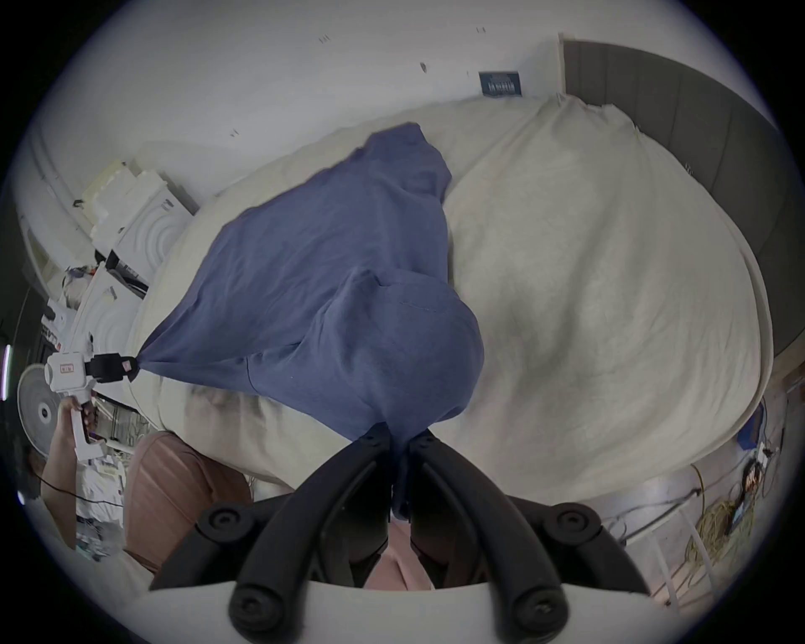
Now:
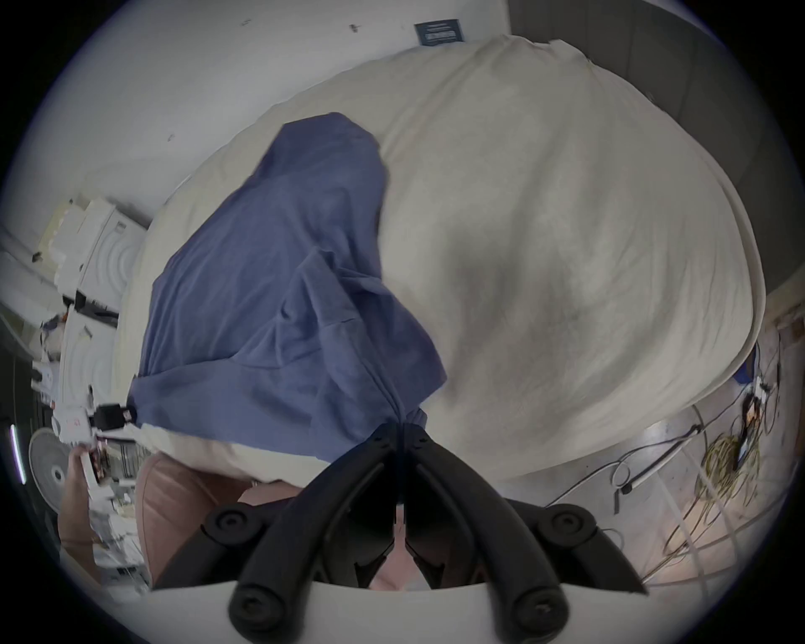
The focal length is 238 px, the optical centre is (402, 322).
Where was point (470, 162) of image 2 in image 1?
[536, 223]
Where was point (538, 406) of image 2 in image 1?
[575, 444]
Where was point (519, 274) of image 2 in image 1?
[572, 330]
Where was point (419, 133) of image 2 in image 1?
[491, 185]
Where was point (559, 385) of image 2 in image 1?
[594, 427]
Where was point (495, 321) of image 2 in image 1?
[549, 368]
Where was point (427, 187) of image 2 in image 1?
[499, 240]
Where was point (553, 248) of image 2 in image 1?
[600, 311]
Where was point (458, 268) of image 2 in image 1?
[523, 318]
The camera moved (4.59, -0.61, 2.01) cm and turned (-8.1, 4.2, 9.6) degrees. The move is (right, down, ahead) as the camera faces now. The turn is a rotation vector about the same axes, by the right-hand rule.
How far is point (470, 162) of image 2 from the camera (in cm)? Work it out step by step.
Same point in image 1: (536, 223)
Lens distortion: too large to triangulate
Depth by eye ≈ 20.7 cm
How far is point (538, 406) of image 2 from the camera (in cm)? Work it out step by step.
Same point in image 1: (575, 444)
Lens distortion: too large to triangulate
Depth by eye ≈ 14.2 cm
